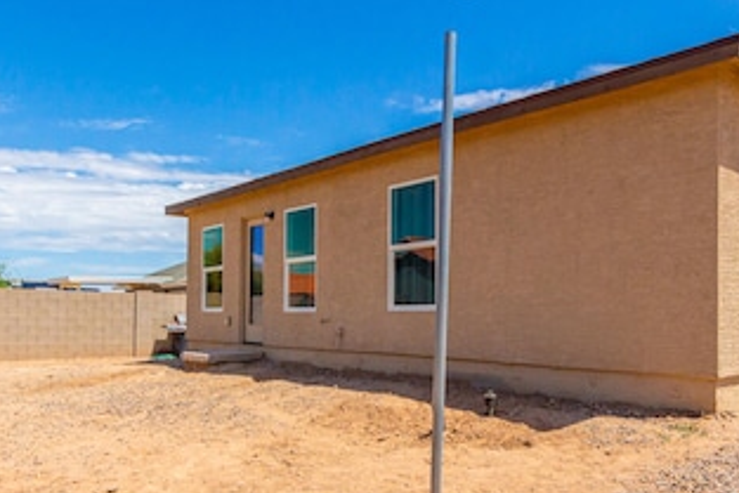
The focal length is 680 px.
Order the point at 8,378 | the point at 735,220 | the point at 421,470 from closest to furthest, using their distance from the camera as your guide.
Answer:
the point at 421,470 < the point at 735,220 < the point at 8,378

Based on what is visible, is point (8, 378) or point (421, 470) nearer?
point (421, 470)

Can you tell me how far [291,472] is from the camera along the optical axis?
5287 millimetres

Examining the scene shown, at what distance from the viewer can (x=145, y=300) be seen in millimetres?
20110

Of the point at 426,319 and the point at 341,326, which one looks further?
the point at 341,326

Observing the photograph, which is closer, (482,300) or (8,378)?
(482,300)

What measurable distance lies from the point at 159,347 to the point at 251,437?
47.1 feet

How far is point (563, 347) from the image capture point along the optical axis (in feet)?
23.6

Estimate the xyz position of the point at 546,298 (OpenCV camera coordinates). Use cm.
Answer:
(201, 60, 742)

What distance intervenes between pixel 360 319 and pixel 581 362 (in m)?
3.89

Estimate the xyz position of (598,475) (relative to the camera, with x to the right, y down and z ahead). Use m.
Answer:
(1.69, 1.69, 4.69)

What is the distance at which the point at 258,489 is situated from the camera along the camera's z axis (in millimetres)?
4897

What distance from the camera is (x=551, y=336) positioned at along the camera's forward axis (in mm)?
7336

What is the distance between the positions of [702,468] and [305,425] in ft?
12.7

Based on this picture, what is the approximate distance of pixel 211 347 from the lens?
14231mm

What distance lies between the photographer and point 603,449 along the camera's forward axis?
5.30 m

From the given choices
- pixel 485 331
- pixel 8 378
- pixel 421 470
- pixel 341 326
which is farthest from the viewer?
pixel 8 378

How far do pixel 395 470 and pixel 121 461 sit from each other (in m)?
2.39

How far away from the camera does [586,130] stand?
23.7 ft

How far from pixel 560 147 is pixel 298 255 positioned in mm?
5535

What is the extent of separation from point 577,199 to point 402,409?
2940mm

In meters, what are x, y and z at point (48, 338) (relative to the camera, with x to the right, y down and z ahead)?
(-8.22, 2.49, 18.63)

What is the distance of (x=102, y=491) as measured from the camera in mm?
4998
